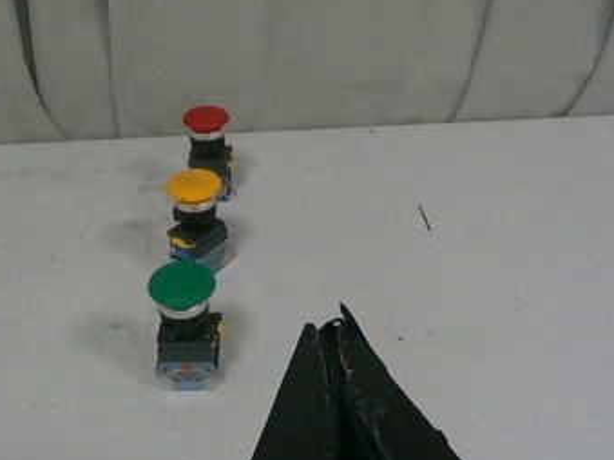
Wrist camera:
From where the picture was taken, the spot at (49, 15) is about 23.4 inches away.
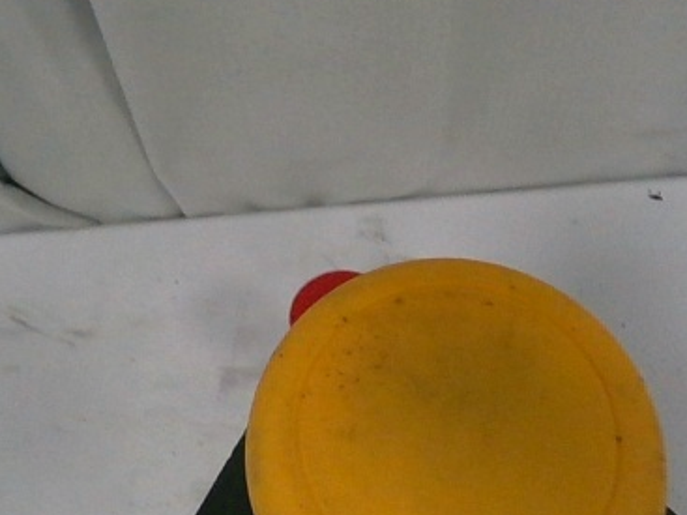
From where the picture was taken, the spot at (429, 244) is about 15.0 inches away.
